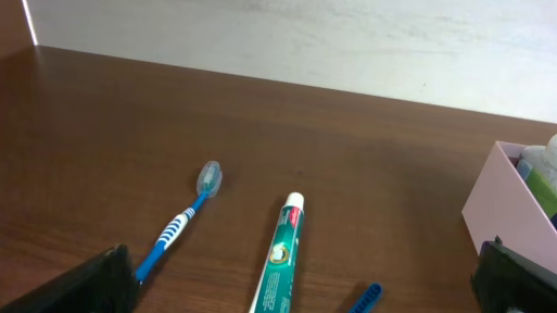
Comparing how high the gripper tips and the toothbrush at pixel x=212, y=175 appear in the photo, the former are lower.
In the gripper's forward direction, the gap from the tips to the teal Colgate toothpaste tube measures 9.6 cm.
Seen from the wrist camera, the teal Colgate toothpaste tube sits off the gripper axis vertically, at 14.4 cm down.
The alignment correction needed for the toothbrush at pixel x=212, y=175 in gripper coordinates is 9.6 cm to the left and 11.7 cm down.
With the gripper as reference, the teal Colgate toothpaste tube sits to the left.
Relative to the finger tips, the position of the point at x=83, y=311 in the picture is lower.
